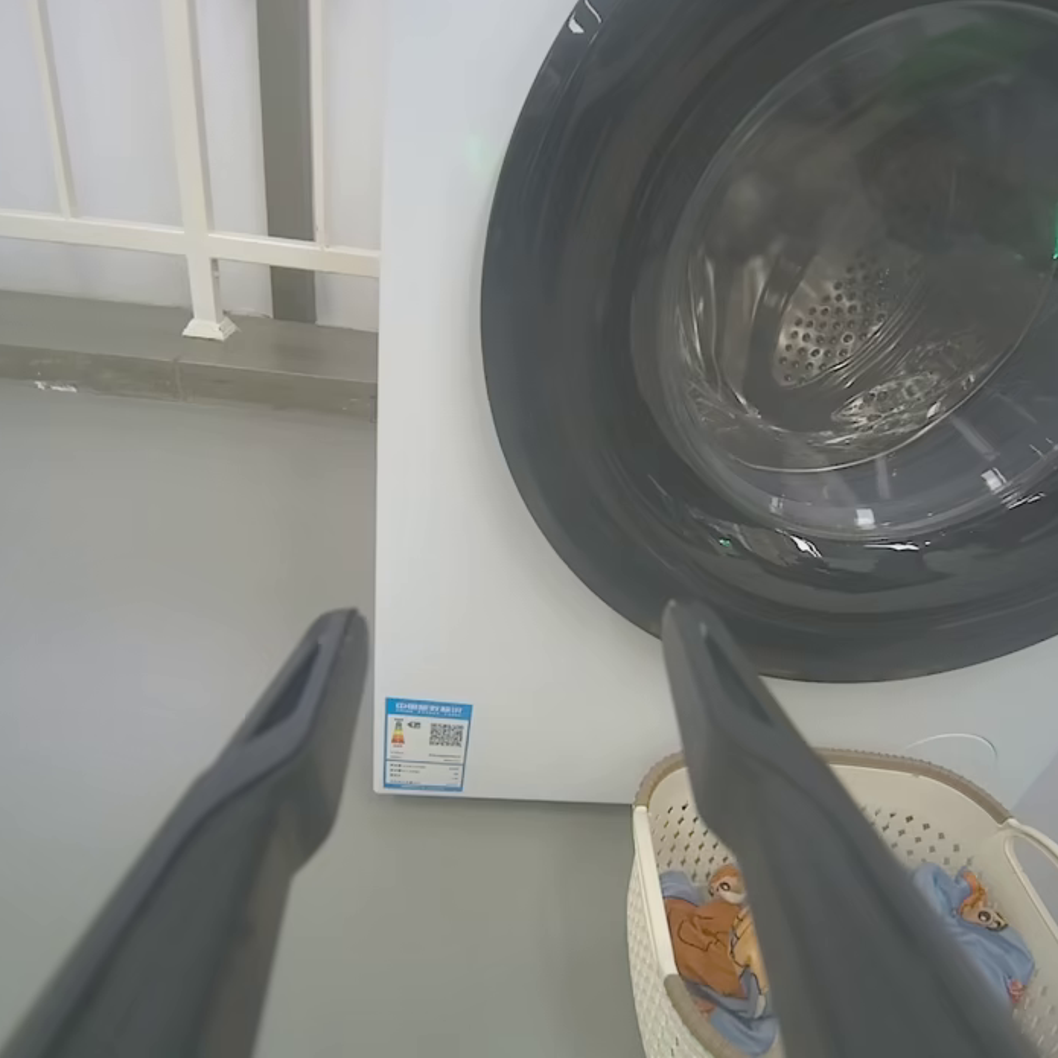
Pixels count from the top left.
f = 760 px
**To move the basket at (940, 819) to the centre of the picture, should it be slid left or right?**
Left

**Dragging the basket at (940, 819) to the right in the image: toward the centre or away from the centre?**
Away from the centre

